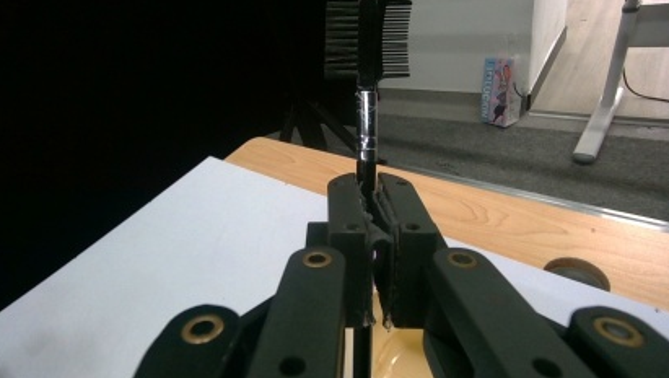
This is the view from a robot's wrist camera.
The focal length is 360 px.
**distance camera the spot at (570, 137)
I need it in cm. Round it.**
133cm.

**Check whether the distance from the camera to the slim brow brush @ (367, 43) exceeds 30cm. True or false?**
False.

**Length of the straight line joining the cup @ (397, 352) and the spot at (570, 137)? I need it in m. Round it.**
1.39m.

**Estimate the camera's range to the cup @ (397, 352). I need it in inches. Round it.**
10in.

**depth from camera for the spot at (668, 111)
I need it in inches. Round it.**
51in.

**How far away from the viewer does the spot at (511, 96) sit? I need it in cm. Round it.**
145cm.

